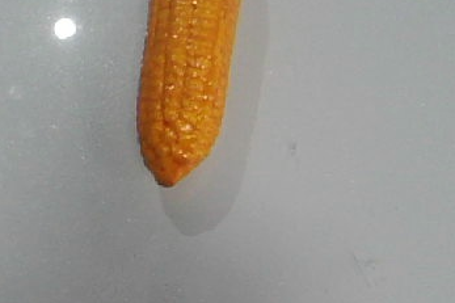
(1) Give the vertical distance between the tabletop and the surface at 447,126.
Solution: It's 0.0 cm up.
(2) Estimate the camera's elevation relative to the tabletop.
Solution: The camera is at 29.2 cm.
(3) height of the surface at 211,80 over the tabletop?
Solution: It's 3.5 cm up.
